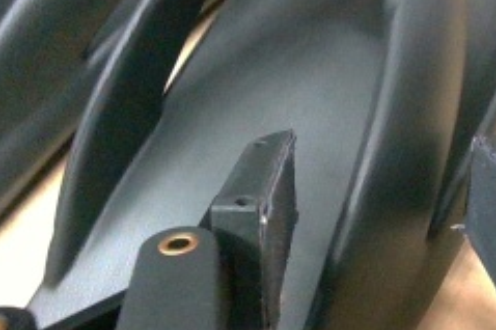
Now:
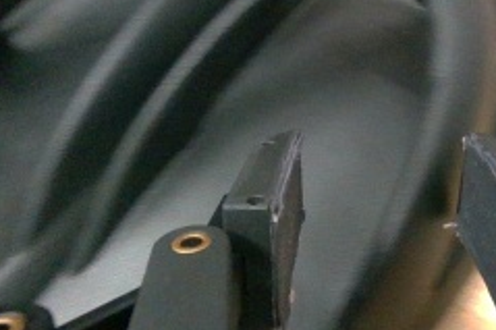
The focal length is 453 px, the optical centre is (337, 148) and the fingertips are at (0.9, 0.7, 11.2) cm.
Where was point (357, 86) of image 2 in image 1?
[325, 41]
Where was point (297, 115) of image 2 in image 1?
[264, 79]
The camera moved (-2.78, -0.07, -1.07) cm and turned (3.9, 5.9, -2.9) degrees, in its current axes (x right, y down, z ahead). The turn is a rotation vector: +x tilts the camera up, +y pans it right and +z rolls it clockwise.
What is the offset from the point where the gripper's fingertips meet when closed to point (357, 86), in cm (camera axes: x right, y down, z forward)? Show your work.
In image 1: (325, 41)
Lens distortion: small
Without the rotation = (325, 41) rotated by (-3.9, -5.9, 2.9) degrees = (283, 71)
Parallax in x = 283 - 357 = -74 px
Pixels from centre = 283 - 337 = -54 px
Depth = (focal length × move right - pixels from centre × move ahead) / parallax = (453 × (-2.78) - (-54) × (-1.07)) / (-74) = (-1259.34 - 57.78) / (-74) = -1317.12 / (-74) = 17.8 cm
Right of the camera = (x - centre x) × depth / focal length = (357 - 337) × 17.8 / 453 = 0.8 cm
Down from the camera = (y - centre y) × depth / focal length = (86 - 148) × 17.8 / 453 = -2.4 cm
From the fingertips = (right, down, depth) - fingertips = (0.8, -2.4, 17.8) - (0.9, 0.7, 11.2) = (-0.1, -3.1, 6.6) cm
Would the fingertips close on that exact spot? no
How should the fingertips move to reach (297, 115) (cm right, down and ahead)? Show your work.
In image 1: (264, 79)
Lens distortion: small
Without the rotation = (264, 79) rotated by (-3.9, -5.9, 2.9) degrees = (219, 104)
Parallax in x = 219 - 297 = -78 px
Pixels from centre = 219 - 337 = -118 px
Depth = (focal length × move right - pixels from centre × move ahead) / parallax = (453 × (-2.78) - (-118) × (-1.07)) / (-78) = (-1259.34 - 126.26) / (-78) = -1385.6 / (-78) = 17.8 cm
Right of the camera = (x - centre x) × depth / focal length = (297 - 337) × 17.8 / 453 = -1.6 cm
Down from the camera = (y - centre y) × depth / focal length = (115 - 148) × 17.8 / 453 = -1.3 cm
From the fingertips = (right, down, depth) - fingertips = (-1.6, -1.3, 17.8) - (0.9, 0.7, 11.2) = (-2.5, -2.0, 6.6) cm
Would the fingertips close on that exact spot? no
